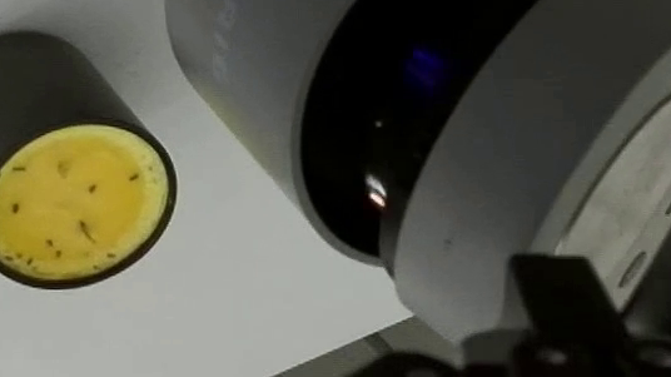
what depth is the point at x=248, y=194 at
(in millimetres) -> It's about 606 mm away.
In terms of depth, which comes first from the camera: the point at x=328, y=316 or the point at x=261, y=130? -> The point at x=261, y=130 is in front.
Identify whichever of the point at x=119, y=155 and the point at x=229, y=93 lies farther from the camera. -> The point at x=119, y=155 sits farther back.
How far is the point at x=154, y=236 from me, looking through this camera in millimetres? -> Looks like 456 mm.
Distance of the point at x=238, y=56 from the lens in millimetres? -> 248 mm or so.
